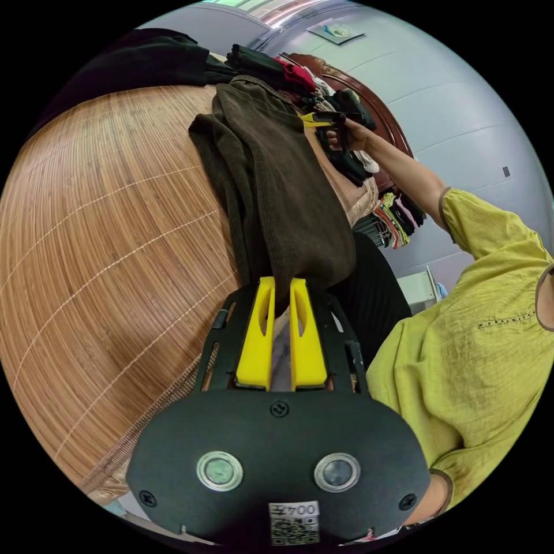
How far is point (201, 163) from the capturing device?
16.9cm

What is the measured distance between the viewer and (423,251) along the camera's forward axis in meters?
1.40

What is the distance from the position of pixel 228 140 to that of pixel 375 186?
1460 millimetres

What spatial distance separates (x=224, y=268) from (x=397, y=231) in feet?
4.70

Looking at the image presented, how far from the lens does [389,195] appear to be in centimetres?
109.0

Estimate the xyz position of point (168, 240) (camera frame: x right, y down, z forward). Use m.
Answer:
(-0.102, -0.039, 0.128)

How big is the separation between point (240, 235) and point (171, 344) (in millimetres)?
124

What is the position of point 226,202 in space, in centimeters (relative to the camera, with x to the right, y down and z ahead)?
(-6.3, -9.6, 17.8)

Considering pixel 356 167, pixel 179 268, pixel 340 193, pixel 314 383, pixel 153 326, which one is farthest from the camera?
pixel 356 167

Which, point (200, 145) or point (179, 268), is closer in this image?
point (179, 268)

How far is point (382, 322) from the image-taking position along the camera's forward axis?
1.127ft

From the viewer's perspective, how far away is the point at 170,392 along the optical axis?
95 mm

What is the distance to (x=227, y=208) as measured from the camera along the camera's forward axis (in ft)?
0.59

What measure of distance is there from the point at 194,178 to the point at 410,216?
1.48 metres

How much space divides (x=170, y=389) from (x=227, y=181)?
21.4 centimetres

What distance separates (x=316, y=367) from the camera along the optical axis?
0.218 feet

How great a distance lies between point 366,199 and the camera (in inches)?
34.36

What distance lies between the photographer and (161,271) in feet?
0.39

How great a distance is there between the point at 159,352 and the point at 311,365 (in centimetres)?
11.5

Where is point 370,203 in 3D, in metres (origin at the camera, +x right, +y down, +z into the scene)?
(0.741, -0.636, 1.099)

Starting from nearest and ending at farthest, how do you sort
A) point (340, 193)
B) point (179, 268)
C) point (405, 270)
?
1. point (179, 268)
2. point (340, 193)
3. point (405, 270)

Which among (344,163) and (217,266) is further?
(344,163)

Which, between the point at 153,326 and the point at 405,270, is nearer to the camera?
the point at 153,326
